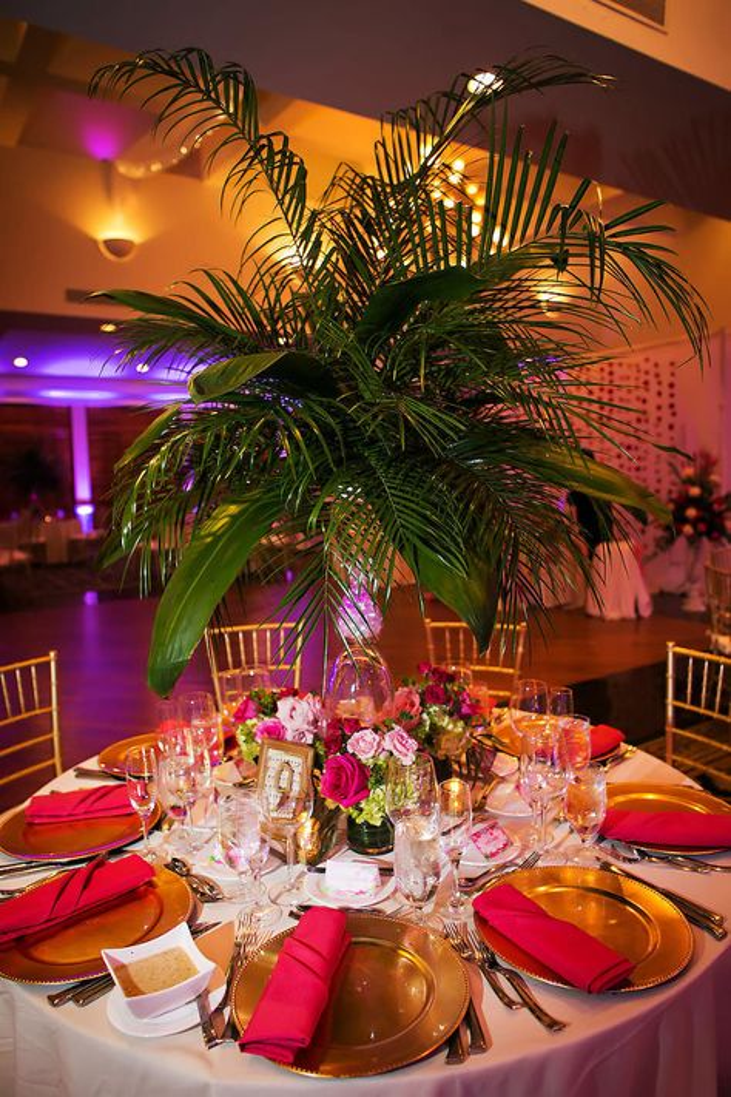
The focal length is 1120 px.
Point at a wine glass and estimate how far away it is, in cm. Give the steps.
Position in the image: (455, 835)
Endpoints: (455, 778), (457, 918)
Size in pixels = √((457 − 455)² + (918 − 778)²) = 140 px
Physical size ≈ 21.6 cm
Depth = focal length × physical size ÷ size in pixels = 1120 × 21.6 ÷ 140 = 172.8 cm
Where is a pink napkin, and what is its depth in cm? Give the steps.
Position in the image: (552, 940)
Endpoints: (478, 895), (622, 982)
Size in pixels = √((622 − 478)² + (982 − 895)²) = 168 px
Physical size ≈ 23.5 cm
Depth = focal length × physical size ÷ size in pixels = 1120 × 23.5 ÷ 168 = 156.7 cm
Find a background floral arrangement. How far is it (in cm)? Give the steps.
Position in the image: (357, 744)
Endpoints: (239, 747), (477, 722)
Size in pixels = √((477 − 239)² + (747 − 722)²) = 239 px
Physical size ≈ 41.2 cm
Depth = focal length × physical size ÷ size in pixels = 1120 × 41.2 ÷ 239 = 193.1 cm
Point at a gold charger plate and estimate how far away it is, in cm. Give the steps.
Position in the image: (372, 1000)
Endpoints: (236, 1022), (464, 982)
Size in pixels = √((464 − 236)² + (1022 − 982)²) = 231 px
Physical size ≈ 31.3 cm
Depth = focal length × physical size ÷ size in pixels = 1120 × 31.3 ÷ 231 = 151.8 cm
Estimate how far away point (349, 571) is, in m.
1.911
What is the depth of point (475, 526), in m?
1.937
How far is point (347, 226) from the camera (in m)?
2.093
